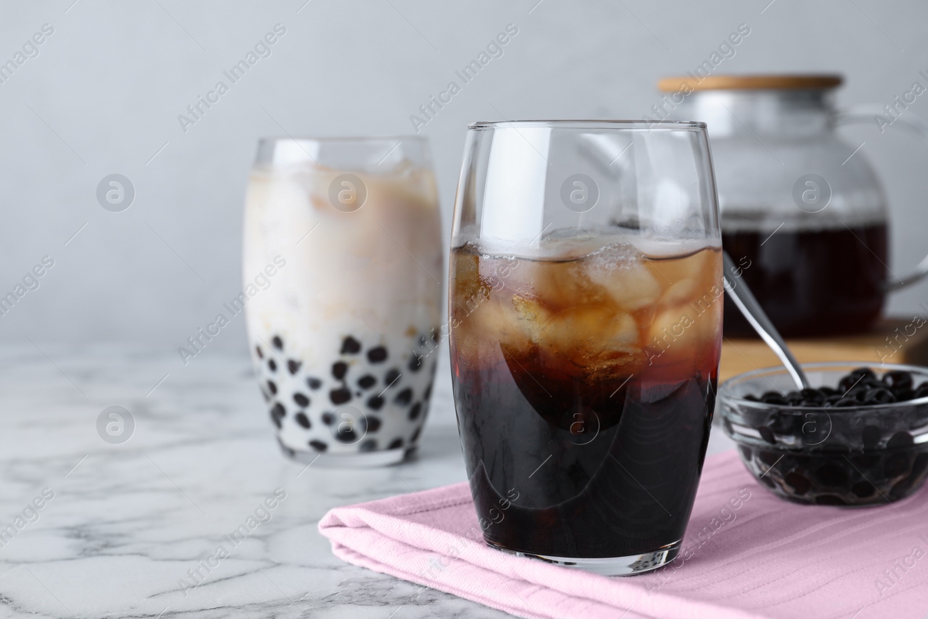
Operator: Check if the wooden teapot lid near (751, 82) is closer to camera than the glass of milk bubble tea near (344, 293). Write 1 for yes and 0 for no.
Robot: 0
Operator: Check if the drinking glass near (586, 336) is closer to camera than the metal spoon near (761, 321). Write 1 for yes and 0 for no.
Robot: 1
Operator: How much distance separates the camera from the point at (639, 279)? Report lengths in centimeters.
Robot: 44.6 cm.
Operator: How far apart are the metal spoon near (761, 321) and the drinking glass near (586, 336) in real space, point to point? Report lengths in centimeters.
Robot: 11.2 cm.
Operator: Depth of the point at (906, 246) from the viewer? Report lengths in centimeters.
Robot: 90.2 cm.
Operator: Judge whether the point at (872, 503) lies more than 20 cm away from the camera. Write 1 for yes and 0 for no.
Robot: 1
